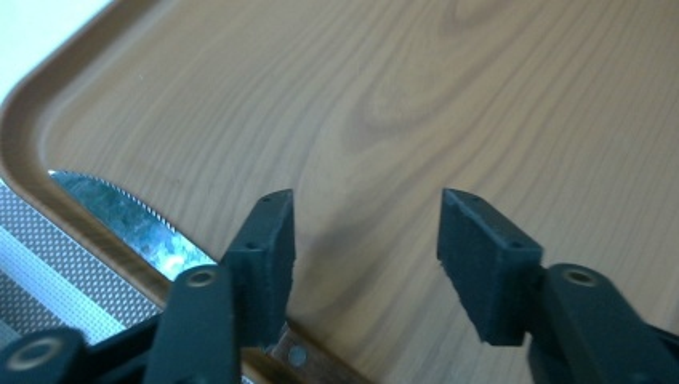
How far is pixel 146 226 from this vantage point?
0.422 feet

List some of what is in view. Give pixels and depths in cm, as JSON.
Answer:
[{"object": "knife", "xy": [136, 229], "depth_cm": 12.8}]

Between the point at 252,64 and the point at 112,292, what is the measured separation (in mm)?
106

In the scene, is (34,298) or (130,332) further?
(34,298)

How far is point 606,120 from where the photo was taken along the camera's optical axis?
15.5 centimetres

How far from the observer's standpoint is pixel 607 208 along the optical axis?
0.143 m

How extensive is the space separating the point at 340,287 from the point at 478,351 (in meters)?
0.055

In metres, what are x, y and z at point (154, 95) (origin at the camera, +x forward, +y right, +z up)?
(0.146, -0.077, 0.041)

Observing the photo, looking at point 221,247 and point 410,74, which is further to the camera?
point 410,74

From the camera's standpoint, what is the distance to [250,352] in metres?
0.108

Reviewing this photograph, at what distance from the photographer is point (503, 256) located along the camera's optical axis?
0.071 m

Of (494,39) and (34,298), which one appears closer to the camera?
(34,298)

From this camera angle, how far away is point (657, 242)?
0.462 feet

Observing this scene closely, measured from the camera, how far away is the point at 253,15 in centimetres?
16.0

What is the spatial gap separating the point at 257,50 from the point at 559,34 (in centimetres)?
14.4

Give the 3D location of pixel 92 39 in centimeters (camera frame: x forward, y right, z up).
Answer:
(14.4, -10.3, 6.4)

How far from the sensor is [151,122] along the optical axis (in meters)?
0.142

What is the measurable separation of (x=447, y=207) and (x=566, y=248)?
0.242 ft
